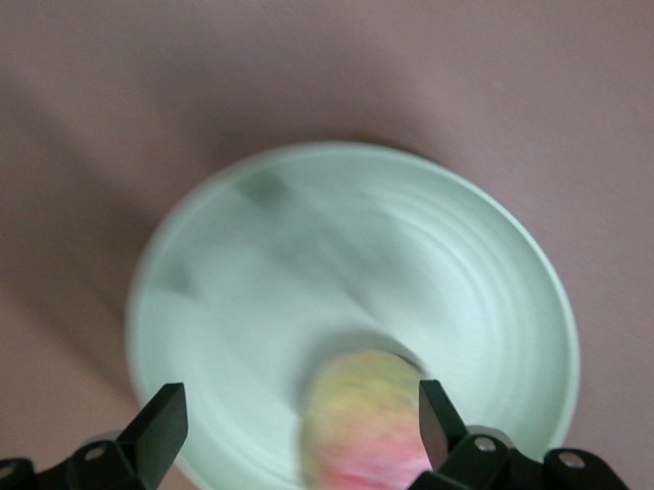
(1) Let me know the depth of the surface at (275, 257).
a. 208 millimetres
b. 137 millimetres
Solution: a
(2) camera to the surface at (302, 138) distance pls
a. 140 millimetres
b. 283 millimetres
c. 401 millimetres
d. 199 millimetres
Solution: d
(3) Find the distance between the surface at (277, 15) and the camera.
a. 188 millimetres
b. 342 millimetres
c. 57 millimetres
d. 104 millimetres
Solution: a
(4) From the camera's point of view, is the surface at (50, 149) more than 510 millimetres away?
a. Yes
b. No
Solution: b
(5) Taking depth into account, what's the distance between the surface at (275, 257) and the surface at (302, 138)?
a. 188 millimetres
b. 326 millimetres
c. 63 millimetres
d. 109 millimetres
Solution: c
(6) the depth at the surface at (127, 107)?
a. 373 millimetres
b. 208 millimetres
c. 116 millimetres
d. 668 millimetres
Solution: b
